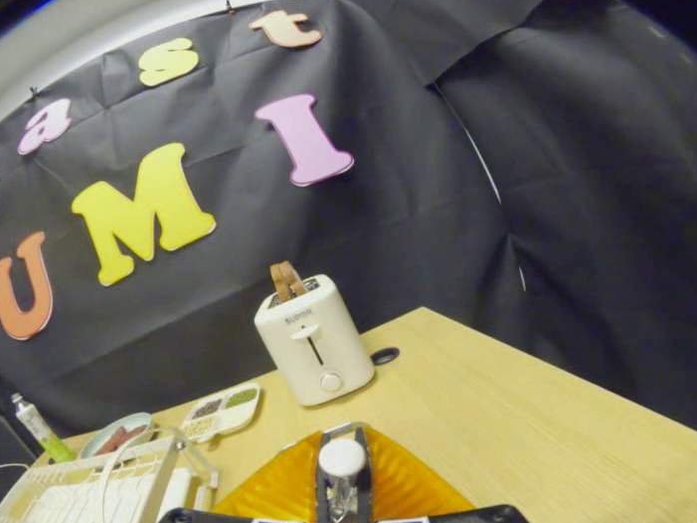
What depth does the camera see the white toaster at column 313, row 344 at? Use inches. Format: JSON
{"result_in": 15.0}
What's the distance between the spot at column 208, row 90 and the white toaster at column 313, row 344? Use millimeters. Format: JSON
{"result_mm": 882}
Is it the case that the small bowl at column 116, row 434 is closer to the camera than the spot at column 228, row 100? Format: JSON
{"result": true}
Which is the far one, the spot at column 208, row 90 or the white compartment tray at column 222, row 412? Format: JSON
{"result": "spot at column 208, row 90"}
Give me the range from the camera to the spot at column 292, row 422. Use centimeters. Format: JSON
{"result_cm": 36.4}
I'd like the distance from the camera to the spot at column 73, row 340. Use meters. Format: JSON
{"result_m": 0.580}
